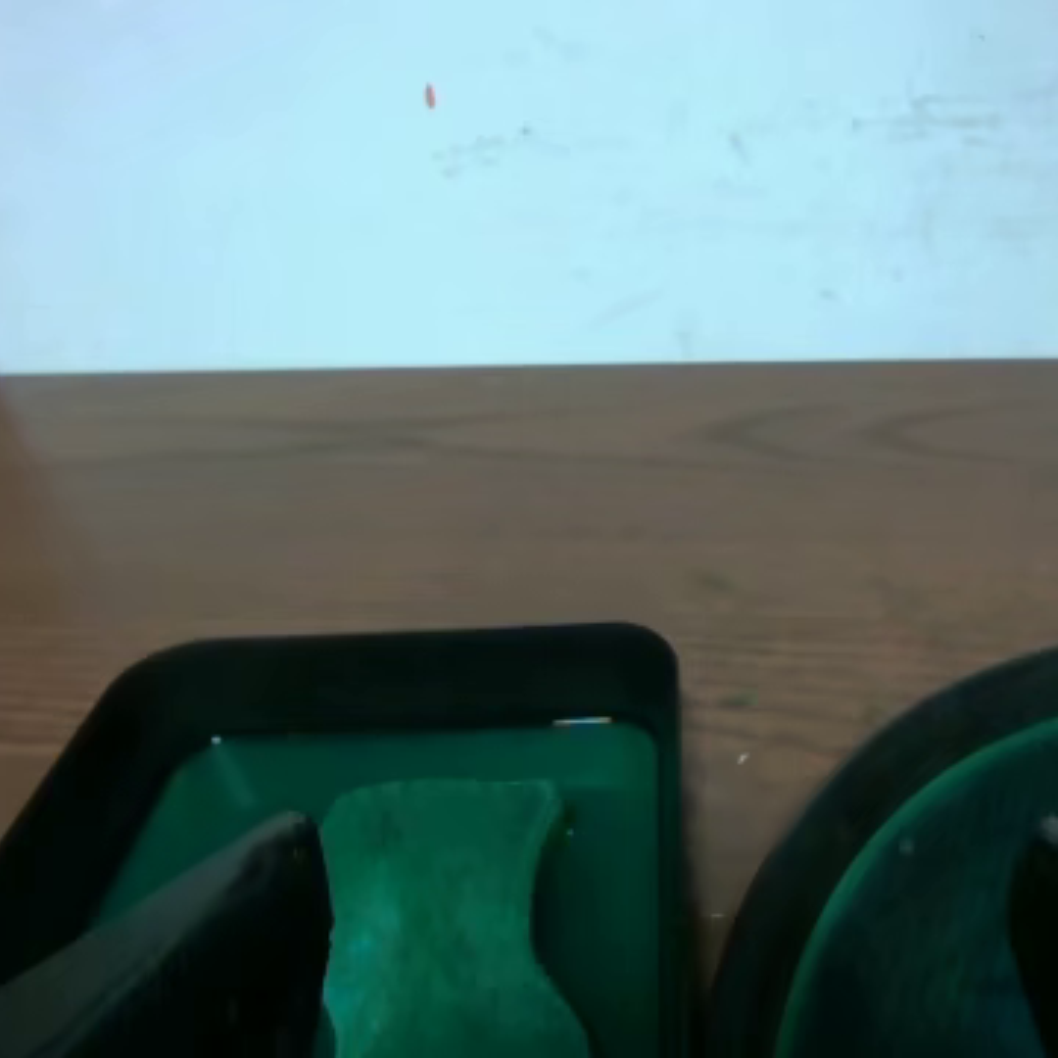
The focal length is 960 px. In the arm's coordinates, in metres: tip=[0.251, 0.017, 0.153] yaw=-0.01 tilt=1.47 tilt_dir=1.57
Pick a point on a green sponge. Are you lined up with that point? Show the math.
Green sponge: pixel (439, 988)
Going straight down, the gripper lands: below the picture
Offset right in the picture: about -0.062 m
Offset up in the picture: about 0.073 m
Picture right, in the arm's axes = (cos(yaw), sin(yaw)) = (cos(-0.01), sin(-0.01)) = (1.000, -0.010)
Picture up, in the arm's axes = (-sin(yaw), cos(yaw)) = (0.010, 1.000)
Move = offset right * picture right + offset up * picture up = -0.062 * (1.000, -0.010) + 0.073 * (0.010, 1.000) = (-0.061, 0.074) m
New position = tip + move = (0.251, 0.017) + (-0.061, 0.074) = (0.190, 0.091) m
Distance to move = sqrt((-0.061)^2 + 0.074^2) = 0.096 m
Lined up (within 0.02 m)? 0.096 >= 0.02, so no
